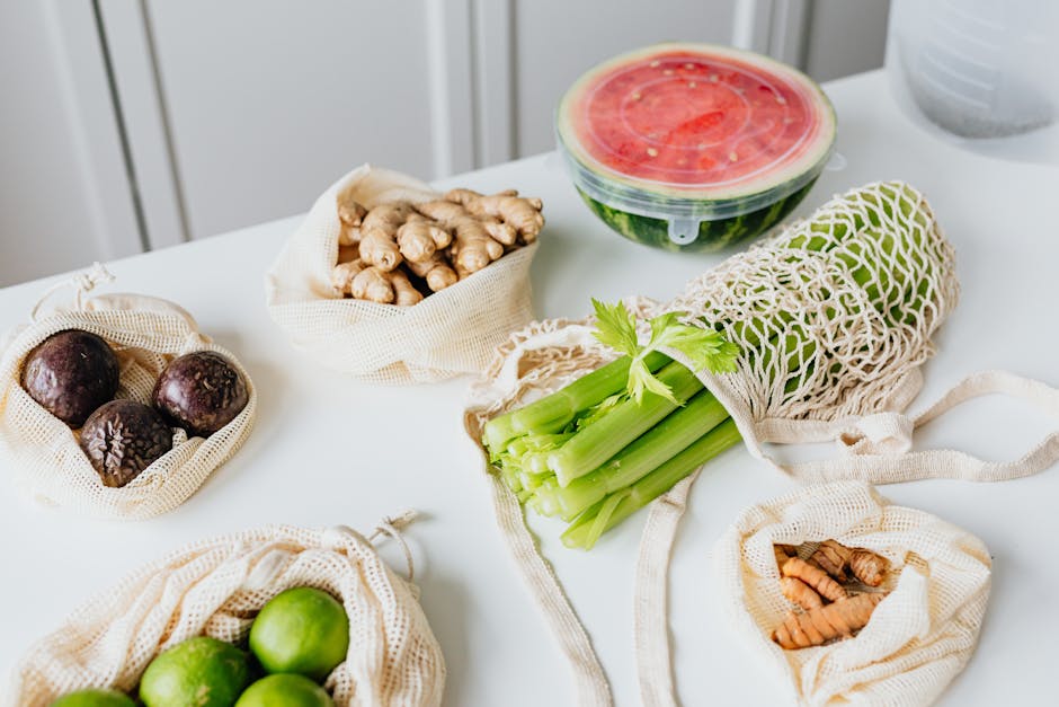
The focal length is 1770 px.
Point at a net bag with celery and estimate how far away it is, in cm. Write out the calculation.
Location: (721, 361)
Opposite edges: (491, 466), (951, 256)
Apparent size = sqrt((951 - 491)^2 + (466 - 256)^2) = 506 px
Actual size: about 32.8 cm
Depth = focal length * actual size / apparent size = 1770 * 32.8 / 506 = 114.7 cm
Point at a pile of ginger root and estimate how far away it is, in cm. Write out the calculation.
Location: (426, 242)
Opposite edges: (331, 272), (541, 215)
Apparent size = sqrt((541 - 331)^2 + (272 - 215)^2) = 218 px
Actual size: about 14.7 cm
Depth = focal length * actual size / apparent size = 1770 * 14.7 / 218 = 119.4 cm
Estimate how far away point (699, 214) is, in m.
1.215
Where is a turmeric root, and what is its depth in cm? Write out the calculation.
Location: (826, 621)
Opposite edges: (773, 639), (884, 595)
Apparent size = sqrt((884 - 773)^2 + (639 - 595)^2) = 119 px
Actual size: about 6.9 cm
Depth = focal length * actual size / apparent size = 1770 * 6.9 / 119 = 102.6 cm
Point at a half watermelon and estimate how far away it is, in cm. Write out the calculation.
Location: (693, 143)
Opposite edges: (560, 146), (833, 141)
Apparent size = sqrt((833 - 560)^2 + (146 - 141)^2) = 273 px
Actual size: about 19.2 cm
Depth = focal length * actual size / apparent size = 1770 * 19.2 / 273 = 124.5 cm
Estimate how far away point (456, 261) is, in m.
1.199
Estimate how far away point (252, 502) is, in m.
1.105
